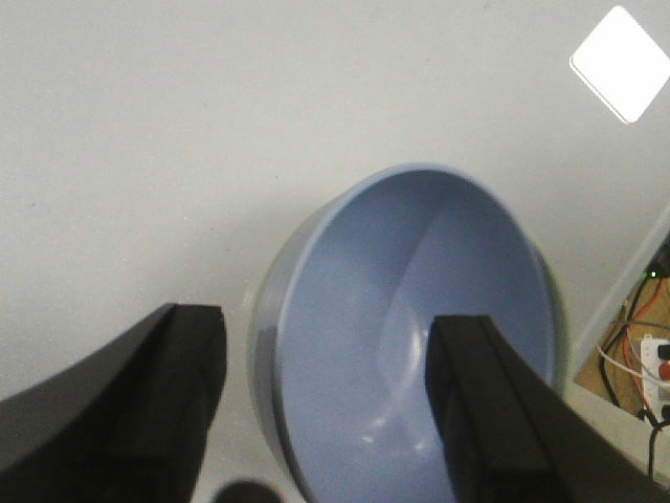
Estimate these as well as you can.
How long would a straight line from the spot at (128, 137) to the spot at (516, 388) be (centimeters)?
21.4 cm
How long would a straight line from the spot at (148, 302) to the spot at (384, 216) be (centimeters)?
11.5 cm
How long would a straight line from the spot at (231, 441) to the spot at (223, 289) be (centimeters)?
6.8 cm
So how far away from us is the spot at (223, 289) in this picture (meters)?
0.243 m
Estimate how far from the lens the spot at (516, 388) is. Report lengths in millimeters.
87 mm
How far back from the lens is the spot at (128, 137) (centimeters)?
24.4 cm
